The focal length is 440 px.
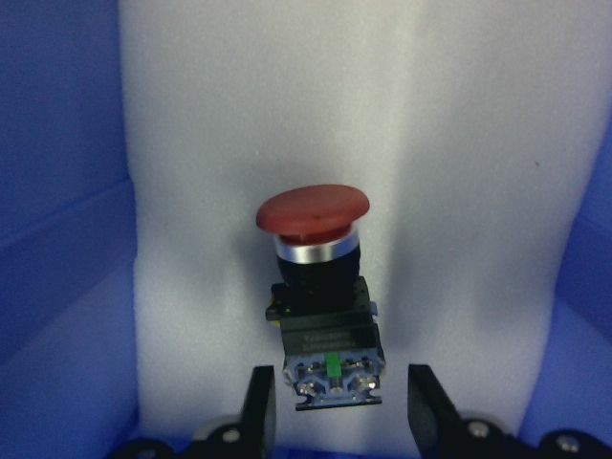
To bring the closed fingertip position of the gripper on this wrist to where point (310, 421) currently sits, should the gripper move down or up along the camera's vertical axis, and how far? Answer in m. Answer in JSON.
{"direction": "down", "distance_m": 0.031}

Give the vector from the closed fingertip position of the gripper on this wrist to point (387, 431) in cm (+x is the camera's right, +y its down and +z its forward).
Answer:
(2.5, 3.5, 4.5)

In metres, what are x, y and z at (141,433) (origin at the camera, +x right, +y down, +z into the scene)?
(-0.080, 0.097, 0.211)

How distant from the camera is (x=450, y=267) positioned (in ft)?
0.586

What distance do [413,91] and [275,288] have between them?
0.087m

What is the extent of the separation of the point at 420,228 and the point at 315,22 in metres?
0.085

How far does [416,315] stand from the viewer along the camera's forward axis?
18.6 centimetres

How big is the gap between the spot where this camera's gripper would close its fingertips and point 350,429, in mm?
58

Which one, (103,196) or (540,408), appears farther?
(540,408)

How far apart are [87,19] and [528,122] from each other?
0.152m

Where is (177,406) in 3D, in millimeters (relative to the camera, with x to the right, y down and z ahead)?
(-61, 83, 207)

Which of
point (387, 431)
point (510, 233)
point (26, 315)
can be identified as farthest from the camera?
point (387, 431)

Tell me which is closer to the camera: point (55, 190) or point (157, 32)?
point (55, 190)

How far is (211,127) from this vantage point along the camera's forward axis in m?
0.166

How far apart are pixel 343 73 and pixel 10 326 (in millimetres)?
129

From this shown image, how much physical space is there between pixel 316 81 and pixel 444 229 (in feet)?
0.245

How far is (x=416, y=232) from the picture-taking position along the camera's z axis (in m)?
0.175

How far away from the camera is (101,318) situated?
16.6 cm

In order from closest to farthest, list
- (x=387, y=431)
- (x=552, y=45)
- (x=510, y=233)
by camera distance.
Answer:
1. (x=552, y=45)
2. (x=510, y=233)
3. (x=387, y=431)

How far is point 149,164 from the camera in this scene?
0.563 ft

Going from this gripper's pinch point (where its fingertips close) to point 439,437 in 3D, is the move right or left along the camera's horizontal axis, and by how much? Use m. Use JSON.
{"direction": "right", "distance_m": 0.023}

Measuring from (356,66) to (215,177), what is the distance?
0.066m

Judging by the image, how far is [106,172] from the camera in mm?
157

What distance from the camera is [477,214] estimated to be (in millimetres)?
171

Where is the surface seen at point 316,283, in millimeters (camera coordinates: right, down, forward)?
(3, 18, 152)

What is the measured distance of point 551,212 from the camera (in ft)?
0.554
